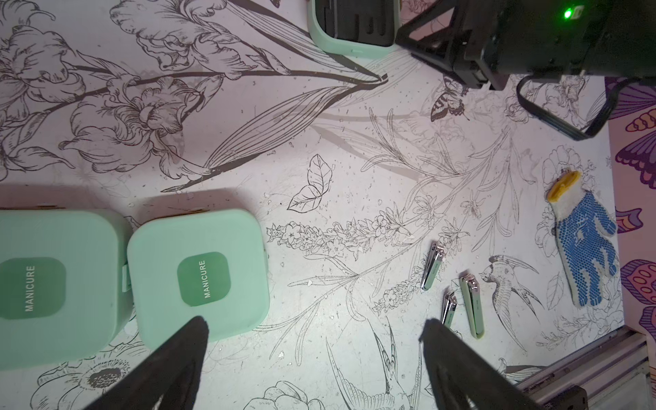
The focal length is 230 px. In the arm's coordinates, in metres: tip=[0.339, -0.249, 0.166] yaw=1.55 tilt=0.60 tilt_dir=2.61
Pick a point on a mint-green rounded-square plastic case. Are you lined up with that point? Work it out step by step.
Mint-green rounded-square plastic case: pixel (196, 257)
Spot straight below the gripper: (270, 260)
Error right in the picture ≈ -0.066 m
Error up in the picture ≈ 0.012 m
Picture right, in the arm's axes = (cos(yaw), sin(yaw)) = (cos(1.55), sin(1.55)) = (0.021, 1.000)
Picture up, in the arm's axes = (-sin(yaw), cos(yaw)) = (-1.000, 0.021)
Move = error right × picture right + error up × picture up = -0.066 × (0.021, 1.000) + 0.012 × (-1.000, 0.021) = (-0.013, -0.066) m
New position = tip + move = (0.339, -0.249) + (-0.013, -0.066) = (0.326, -0.315) m
Length of the move = √((-0.013)² + (-0.066)²) = 0.067 m
Lined up (within 0.02 m)? 0.067 ≥ 0.02, so no
